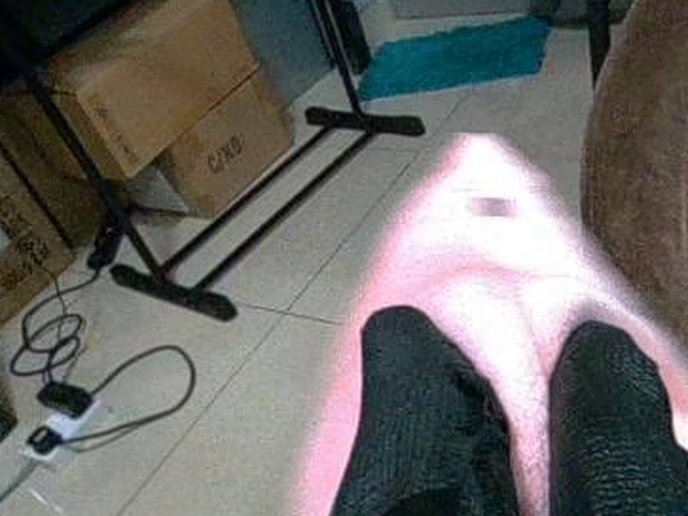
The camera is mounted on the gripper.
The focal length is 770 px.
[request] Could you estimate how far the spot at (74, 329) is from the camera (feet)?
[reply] 5ft
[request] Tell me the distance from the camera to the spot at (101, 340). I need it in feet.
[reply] 5ft
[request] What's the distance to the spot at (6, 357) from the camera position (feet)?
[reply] 5ft
